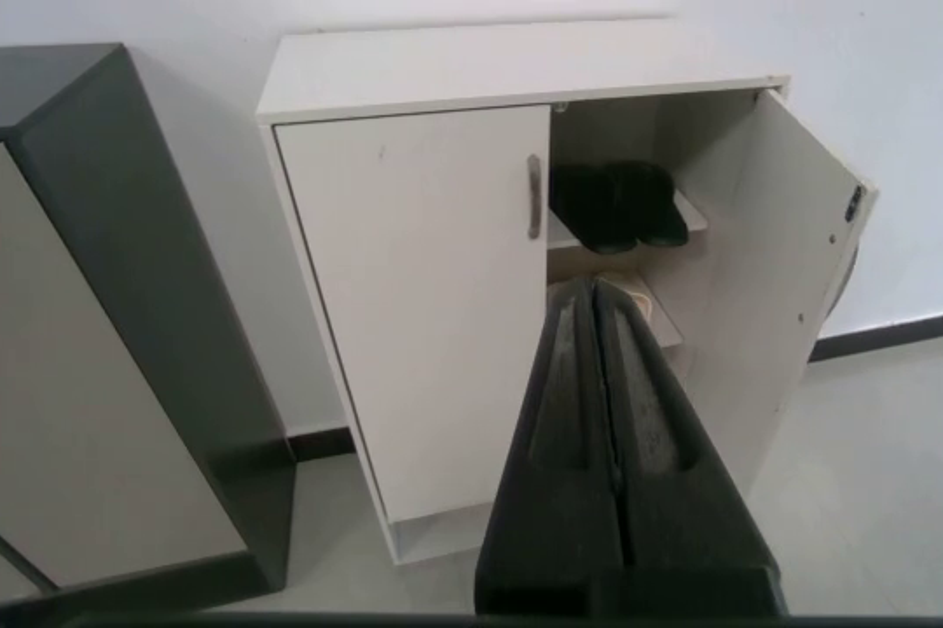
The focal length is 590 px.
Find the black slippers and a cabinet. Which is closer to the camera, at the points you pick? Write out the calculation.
Black slippers: pixel (620, 203), depth ≈ 70.5 cm
Cabinet: pixel (512, 70), depth ≈ 53.6 cm
Comparison: 53.6 < 70.5
Closer: cabinet
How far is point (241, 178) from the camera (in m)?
0.741
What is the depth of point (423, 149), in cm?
50.0
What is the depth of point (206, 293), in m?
0.752
